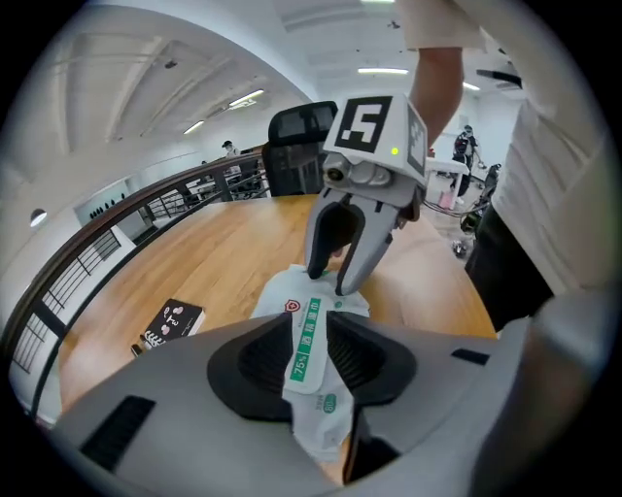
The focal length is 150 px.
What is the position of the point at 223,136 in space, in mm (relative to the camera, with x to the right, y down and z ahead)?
(-3273, -4109, 4311)

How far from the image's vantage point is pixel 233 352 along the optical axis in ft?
0.157

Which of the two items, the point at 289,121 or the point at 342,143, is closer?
the point at 342,143

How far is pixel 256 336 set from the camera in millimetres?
64

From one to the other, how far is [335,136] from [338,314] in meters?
0.161

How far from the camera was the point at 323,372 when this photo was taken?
0.326 ft

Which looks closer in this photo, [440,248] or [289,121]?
[440,248]

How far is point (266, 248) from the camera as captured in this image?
0.316 metres

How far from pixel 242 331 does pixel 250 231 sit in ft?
1.171

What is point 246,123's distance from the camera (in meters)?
4.178

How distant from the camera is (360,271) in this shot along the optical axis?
0.422ft

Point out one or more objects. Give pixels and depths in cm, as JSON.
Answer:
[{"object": "pack", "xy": [314, 373], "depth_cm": 9.9}, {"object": "black office chair", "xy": [301, 132], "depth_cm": 56.8}]

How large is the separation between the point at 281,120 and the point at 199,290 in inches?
29.10

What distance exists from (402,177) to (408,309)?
0.162 m

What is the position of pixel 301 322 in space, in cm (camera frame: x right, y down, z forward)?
(-0.8, 7.8, 13.5)

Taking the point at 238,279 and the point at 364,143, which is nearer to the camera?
the point at 364,143

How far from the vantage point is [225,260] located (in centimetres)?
29.4

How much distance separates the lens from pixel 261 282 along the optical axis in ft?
0.764
